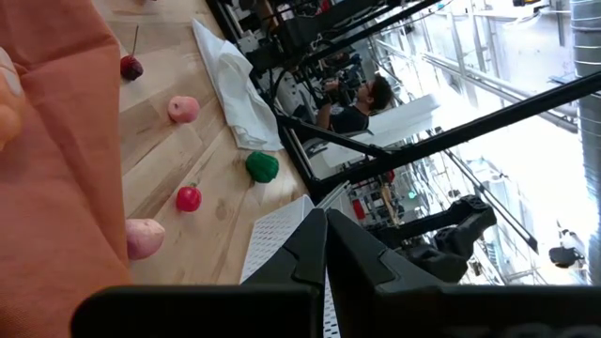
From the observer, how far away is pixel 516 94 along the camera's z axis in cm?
311.3

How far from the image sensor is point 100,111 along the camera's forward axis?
0.21 metres

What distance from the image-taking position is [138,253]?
0.715 ft

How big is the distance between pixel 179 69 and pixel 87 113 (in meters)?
0.22

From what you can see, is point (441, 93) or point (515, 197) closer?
point (515, 197)

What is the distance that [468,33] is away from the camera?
3.65 meters

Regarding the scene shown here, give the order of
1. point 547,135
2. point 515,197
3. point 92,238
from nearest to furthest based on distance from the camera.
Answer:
1. point 92,238
2. point 547,135
3. point 515,197

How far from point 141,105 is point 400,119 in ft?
11.26

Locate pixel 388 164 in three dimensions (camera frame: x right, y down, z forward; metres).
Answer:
(0.220, -0.018, 0.784)

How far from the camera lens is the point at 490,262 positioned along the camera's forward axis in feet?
13.05

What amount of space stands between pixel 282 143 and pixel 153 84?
0.45 metres

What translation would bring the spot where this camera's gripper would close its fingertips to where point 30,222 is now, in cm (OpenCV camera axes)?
(-14.6, 0.7, 4.0)

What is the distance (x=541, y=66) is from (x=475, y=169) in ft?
5.12

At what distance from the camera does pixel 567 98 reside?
672mm

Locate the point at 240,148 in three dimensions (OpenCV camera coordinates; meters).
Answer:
(-0.103, -0.038, 0.507)

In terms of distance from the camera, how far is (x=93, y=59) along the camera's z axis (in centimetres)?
22.1

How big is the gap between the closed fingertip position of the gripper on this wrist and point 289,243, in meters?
0.04

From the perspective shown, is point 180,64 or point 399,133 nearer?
point 180,64

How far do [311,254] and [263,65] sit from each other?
2.217 feet

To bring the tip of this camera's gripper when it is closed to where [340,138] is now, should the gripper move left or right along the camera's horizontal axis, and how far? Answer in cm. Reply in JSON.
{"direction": "right", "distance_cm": 8.5}

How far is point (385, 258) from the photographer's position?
0.224ft

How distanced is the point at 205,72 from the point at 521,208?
4.26 meters

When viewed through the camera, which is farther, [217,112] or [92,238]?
[217,112]

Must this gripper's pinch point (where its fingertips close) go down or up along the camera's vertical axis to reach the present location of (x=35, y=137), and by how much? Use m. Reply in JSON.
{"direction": "up", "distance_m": 0.039}

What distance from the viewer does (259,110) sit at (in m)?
0.62

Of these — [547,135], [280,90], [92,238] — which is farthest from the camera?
[547,135]

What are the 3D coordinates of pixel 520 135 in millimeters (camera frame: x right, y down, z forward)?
(2380, -395, 3291)
